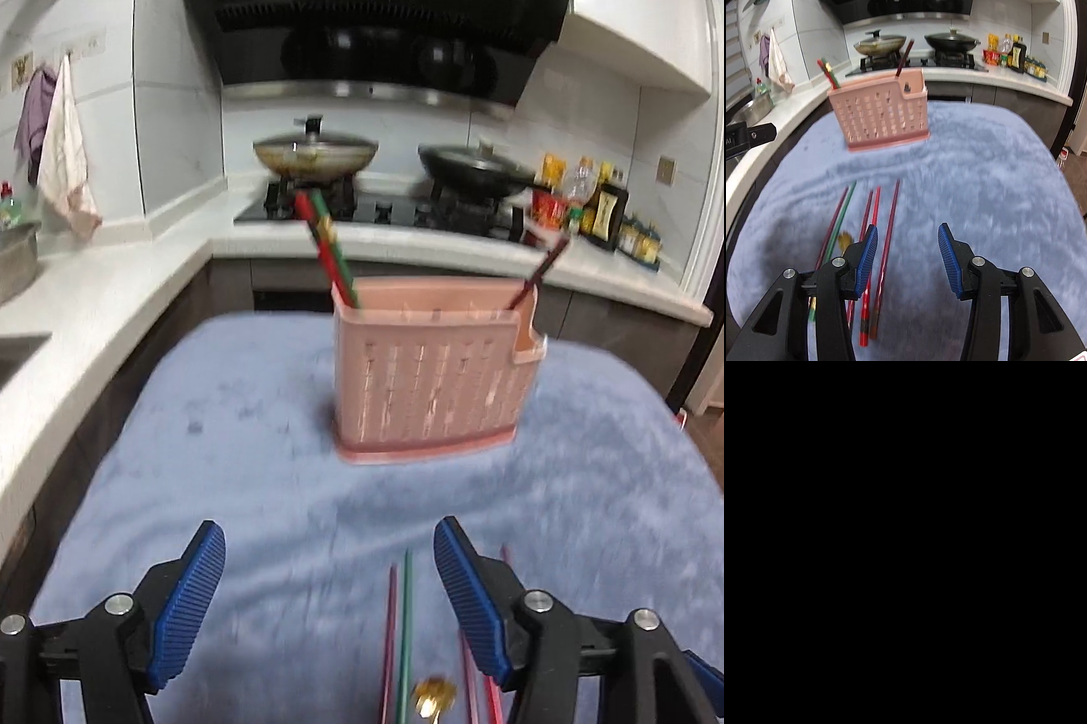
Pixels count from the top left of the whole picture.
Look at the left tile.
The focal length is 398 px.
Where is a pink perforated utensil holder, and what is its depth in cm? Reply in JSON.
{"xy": [431, 367], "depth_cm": 29.6}
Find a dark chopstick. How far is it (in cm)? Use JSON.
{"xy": [540, 274], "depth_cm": 24.8}
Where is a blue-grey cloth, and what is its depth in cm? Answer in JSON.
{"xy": [263, 451], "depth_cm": 36.5}
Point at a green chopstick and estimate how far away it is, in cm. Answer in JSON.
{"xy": [340, 256], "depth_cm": 28.9}
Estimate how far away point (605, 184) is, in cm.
80.2
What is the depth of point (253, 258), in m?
0.757
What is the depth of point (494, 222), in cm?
88.2
